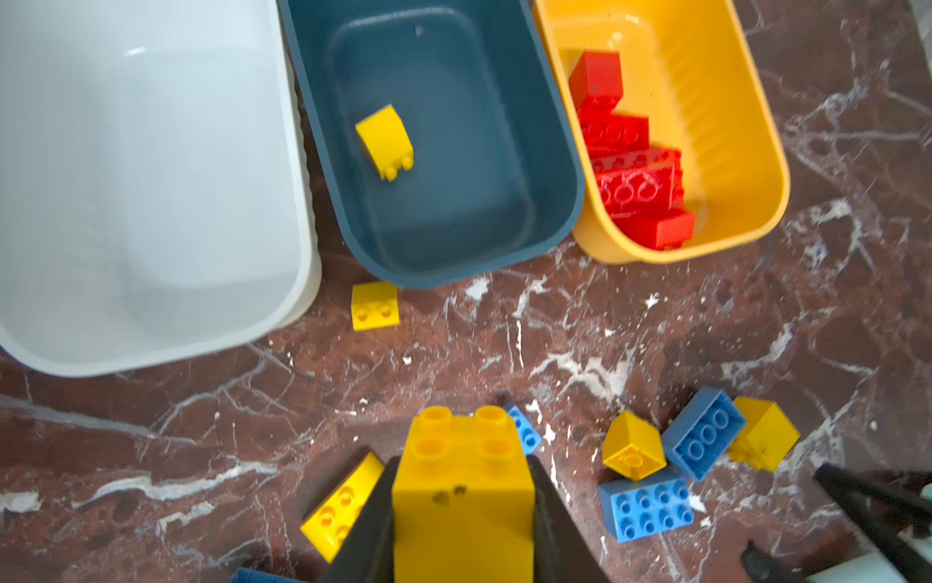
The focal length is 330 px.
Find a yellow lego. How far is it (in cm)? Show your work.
Location: (464, 484)
Endpoints: (392, 494), (534, 494)
Apparent size = 534 − 392 = 142 px
Physical size ≈ 3.1 cm
Distance = focal length × physical size ÷ apparent size = 330 × 3.1 ÷ 142 = 7.2 cm
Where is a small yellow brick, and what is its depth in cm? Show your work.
Location: (383, 136)
Endpoints: (367, 156), (406, 133)
Apparent size = √((406 − 367)² + (156 − 133)²) = 45 px
Physical size ≈ 3.4 cm
Distance = focal length × physical size ÷ apparent size = 330 × 3.4 ÷ 45 = 24.9 cm
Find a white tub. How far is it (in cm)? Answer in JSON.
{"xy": [160, 260], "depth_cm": 23.9}
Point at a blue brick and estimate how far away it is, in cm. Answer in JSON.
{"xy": [704, 430], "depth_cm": 26.5}
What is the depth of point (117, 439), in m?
0.22
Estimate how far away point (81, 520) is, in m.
0.21
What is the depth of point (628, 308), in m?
0.29
